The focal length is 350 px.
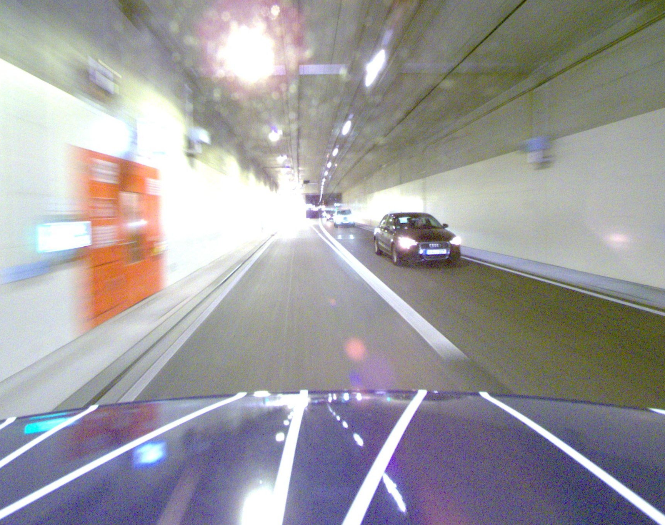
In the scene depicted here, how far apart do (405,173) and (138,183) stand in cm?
1749

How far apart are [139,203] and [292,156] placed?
49.6ft

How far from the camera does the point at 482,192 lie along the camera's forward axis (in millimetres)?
11975

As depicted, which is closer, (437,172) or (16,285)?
(16,285)

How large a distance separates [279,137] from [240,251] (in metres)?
5.20

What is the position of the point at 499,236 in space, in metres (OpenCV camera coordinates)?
(5.09, -0.85, 11.26)

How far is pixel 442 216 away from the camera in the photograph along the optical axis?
15579 mm

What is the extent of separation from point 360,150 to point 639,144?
1428 cm

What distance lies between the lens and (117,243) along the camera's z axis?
514 cm

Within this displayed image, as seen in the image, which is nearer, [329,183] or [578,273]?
[578,273]

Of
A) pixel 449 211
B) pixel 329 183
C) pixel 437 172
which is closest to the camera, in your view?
pixel 449 211

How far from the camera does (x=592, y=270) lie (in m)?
7.79

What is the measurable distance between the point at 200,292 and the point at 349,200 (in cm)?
5100

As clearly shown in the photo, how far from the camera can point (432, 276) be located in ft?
27.9

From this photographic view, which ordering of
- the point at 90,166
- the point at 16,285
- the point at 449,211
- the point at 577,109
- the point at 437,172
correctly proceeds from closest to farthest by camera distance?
the point at 16,285 < the point at 90,166 < the point at 577,109 < the point at 449,211 < the point at 437,172

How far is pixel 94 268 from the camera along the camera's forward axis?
4583 millimetres

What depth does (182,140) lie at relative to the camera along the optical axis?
7.82m

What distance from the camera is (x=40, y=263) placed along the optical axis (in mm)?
3568

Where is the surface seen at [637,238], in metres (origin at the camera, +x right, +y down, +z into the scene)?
(5.40, -0.48, 6.71)

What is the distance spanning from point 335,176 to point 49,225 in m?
33.1

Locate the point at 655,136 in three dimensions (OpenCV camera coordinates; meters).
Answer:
(5.38, -2.13, 6.09)

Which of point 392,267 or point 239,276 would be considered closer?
point 239,276

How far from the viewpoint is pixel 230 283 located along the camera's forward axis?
8.41 m
